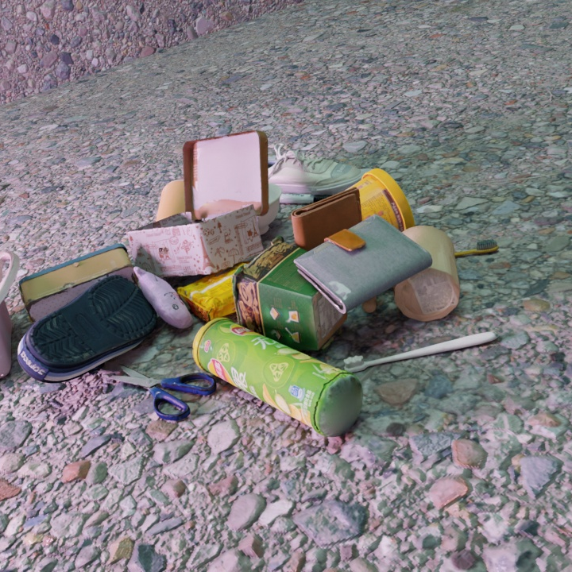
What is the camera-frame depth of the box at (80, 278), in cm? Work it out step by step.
Edge pixels: (23, 302), (130, 259)
Physical size parallel to the image plane ≈ 17.3 cm
Apparent size = √((130 - 23)² + (302 - 259)²) = 115 px
Focal length ≈ 730 px
Distance = focal length × physical size / apparent size = 730 × 17.3 / 115 = 109.8 cm
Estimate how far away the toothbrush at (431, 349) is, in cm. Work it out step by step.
Edge pixels: (344, 366), (496, 337)
Physical size parallel to the image plane ≈ 17.9 cm
Apparent size = √((496 - 344)² + (366 - 337)²) = 155 px
Distance = focal length × physical size / apparent size = 730 × 17.9 / 155 = 84.3 cm
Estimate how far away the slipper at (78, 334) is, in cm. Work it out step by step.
Edge pixels: (27, 372), (144, 296)
Physical size parallel to the image plane ≈ 18.8 cm
Apparent size = √((144 - 27)² + (372 - 296)²) = 140 px
Distance = focal length × physical size / apparent size = 730 × 18.8 / 140 = 98.0 cm
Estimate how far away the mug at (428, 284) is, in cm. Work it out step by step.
Edge pixels: (426, 225), (426, 321)
Physical size parallel to the image plane ≈ 12.2 cm
Apparent size = 321 - 225 = 96 px
Distance = focal length × physical size / apparent size = 730 × 12.2 / 96 = 92.8 cm
